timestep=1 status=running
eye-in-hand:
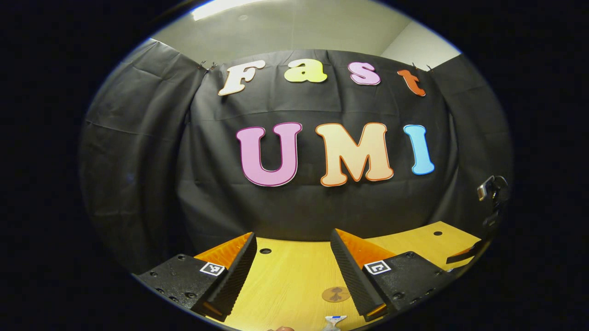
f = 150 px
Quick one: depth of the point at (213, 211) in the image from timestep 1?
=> 65.1cm
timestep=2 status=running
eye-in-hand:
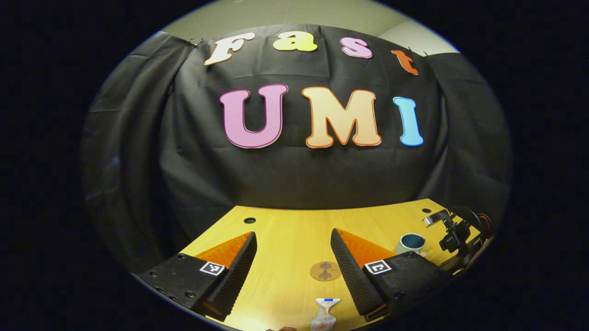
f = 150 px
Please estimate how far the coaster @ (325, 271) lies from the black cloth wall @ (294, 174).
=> 44.6cm
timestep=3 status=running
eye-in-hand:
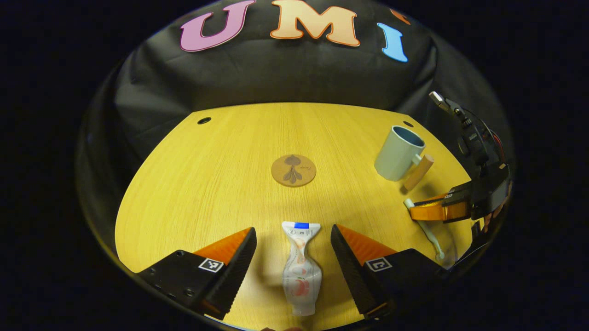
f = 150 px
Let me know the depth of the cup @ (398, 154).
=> 20.3cm
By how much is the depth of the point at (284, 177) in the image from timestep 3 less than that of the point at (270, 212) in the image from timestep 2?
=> 40.5cm
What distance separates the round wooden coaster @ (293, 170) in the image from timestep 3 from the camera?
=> 25.1cm
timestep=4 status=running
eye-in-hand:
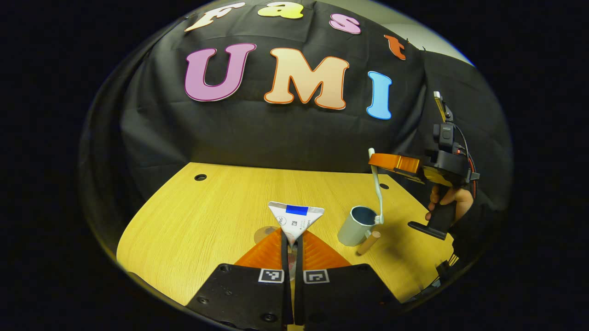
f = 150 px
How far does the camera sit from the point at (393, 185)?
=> 64.8cm
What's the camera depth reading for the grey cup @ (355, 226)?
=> 26.1cm
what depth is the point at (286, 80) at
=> 48.4cm
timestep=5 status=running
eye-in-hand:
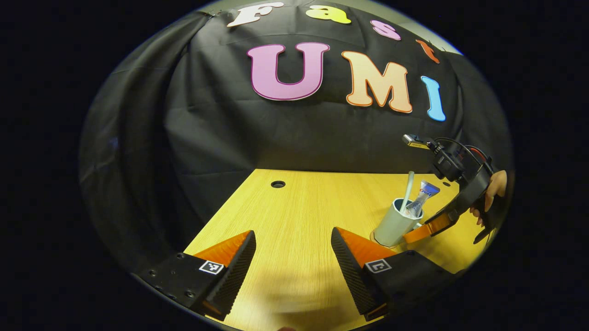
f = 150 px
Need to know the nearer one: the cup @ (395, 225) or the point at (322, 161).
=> The cup @ (395, 225)
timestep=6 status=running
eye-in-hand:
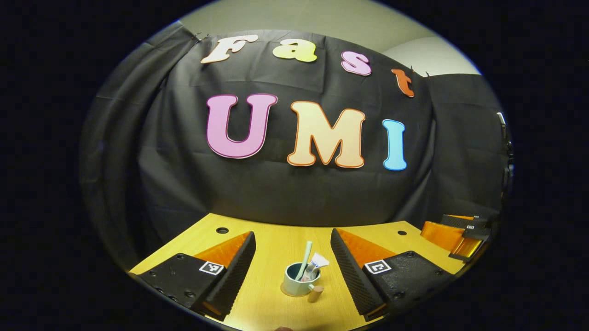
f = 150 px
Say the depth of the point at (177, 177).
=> 53.1cm
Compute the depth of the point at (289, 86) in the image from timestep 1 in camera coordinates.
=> 67.5cm
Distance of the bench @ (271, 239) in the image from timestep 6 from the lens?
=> 50.2cm
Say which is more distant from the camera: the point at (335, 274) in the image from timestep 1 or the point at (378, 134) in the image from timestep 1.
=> The point at (378, 134) in the image from timestep 1
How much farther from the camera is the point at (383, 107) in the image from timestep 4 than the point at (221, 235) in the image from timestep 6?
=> 13.3cm
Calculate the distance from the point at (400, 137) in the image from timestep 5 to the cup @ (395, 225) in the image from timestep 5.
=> 52.3cm
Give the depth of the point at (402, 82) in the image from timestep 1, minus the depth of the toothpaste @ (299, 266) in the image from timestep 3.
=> 45.3cm
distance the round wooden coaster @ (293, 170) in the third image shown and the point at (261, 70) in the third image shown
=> 43.1cm
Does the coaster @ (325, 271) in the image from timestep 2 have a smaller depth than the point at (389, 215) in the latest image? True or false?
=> True
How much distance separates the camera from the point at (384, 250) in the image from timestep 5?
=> 8.4cm
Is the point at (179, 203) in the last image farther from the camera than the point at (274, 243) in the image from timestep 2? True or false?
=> True
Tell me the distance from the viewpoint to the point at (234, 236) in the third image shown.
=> 11.7cm
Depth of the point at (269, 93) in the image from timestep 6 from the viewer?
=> 54.5cm
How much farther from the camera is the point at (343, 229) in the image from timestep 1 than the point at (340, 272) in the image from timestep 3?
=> 47.9cm
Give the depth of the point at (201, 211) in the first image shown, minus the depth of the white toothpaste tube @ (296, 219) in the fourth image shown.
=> 51.0cm
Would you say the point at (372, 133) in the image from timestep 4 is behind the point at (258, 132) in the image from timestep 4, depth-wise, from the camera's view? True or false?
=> True
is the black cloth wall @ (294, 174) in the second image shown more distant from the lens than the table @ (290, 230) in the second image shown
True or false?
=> True
